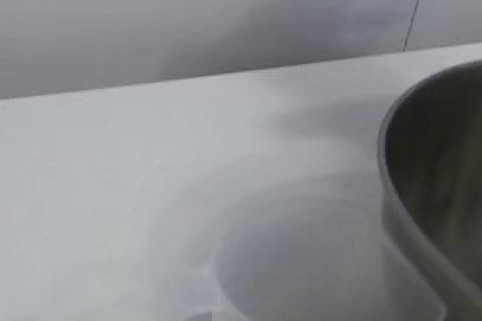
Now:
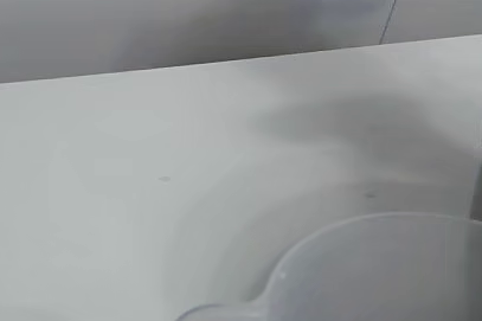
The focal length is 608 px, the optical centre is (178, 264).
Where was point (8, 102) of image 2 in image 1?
[43, 108]
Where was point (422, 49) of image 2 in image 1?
[432, 54]
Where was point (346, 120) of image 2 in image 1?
[340, 119]
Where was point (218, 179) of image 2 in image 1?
[211, 170]
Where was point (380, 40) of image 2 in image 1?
[405, 48]
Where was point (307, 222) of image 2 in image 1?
[284, 206]
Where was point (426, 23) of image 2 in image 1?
[452, 30]
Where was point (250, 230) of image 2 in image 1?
[231, 212]
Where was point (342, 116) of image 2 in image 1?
[338, 116]
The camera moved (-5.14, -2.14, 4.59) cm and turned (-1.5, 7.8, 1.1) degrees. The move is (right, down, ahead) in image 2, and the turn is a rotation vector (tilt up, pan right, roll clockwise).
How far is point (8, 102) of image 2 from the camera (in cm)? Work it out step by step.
Match in image 1: (43, 108)
Lens distortion: small
Corrected for the turn = (43, 108) rotated by (1.5, -7.8, -1.1) degrees = (-52, 88)
Parallax in x = -52 - 8 = -60 px
Pixels from centre = -52 - 178 = -230 px
Depth = (focal length × move right - pixels from centre × move ahead) / parallax = (608 × (-5.14) - (-230) × 4.59) / (-60) = (-3125.12 - (-1055.7)) / (-60) = -2069.42 / (-60) = 34.5 cm
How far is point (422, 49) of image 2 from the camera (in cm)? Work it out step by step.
Match in image 1: (432, 54)
Lens distortion: small
Corrected for the turn = (432, 54) rotated by (1.5, -7.8, -1.1) degrees = (337, 42)
Parallax in x = 337 - 422 = -85 px
Pixels from centre = 337 - 178 = 159 px
Depth = (focal length × move right - pixels from centre × move ahead) / parallax = (608 × (-5.14) - 159 × 4.59) / (-85) = (-3125.12 - 729.81) / (-85) = -3854.93 / (-85) = 45.4 cm
